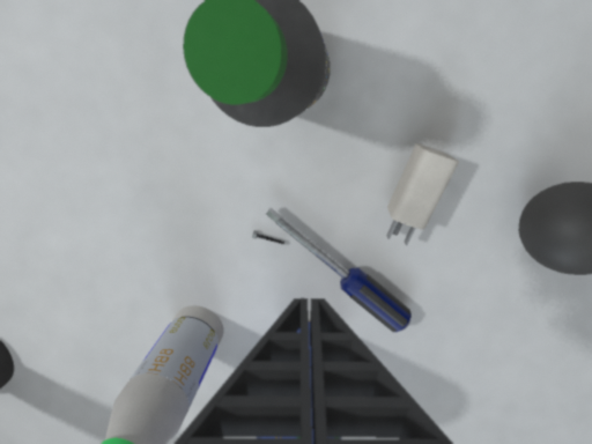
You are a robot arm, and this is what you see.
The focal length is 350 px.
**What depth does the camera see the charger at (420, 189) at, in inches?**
8.5 inches

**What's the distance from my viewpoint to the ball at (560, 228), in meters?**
0.195 meters

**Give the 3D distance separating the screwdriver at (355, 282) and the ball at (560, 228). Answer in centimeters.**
12.6 centimeters

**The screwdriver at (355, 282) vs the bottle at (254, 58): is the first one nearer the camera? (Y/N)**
N

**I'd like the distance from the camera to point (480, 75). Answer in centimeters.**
21.5 centimeters

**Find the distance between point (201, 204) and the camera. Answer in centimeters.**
26.7 centimeters

